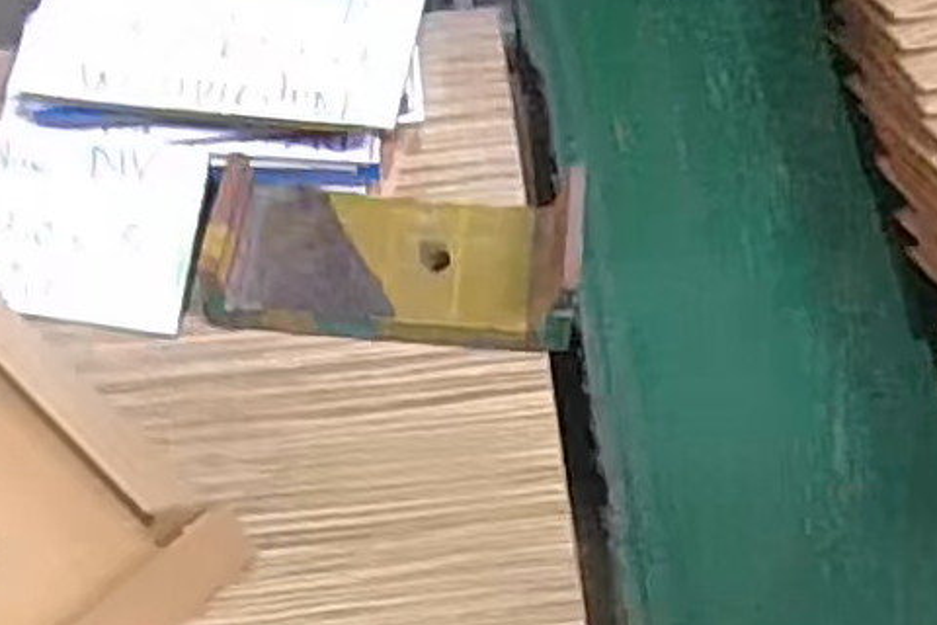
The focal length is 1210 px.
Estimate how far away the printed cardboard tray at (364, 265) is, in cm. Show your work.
Edge pixels: (199, 251), (583, 260)
Physical size ≈ 24.0 cm
Size in the image = √((583 − 199)² + (260 − 251)²) = 384 px
Distance from the camera = focal length × physical size / size in the image = 1210 × 24.0 / 384 = 75.6 cm
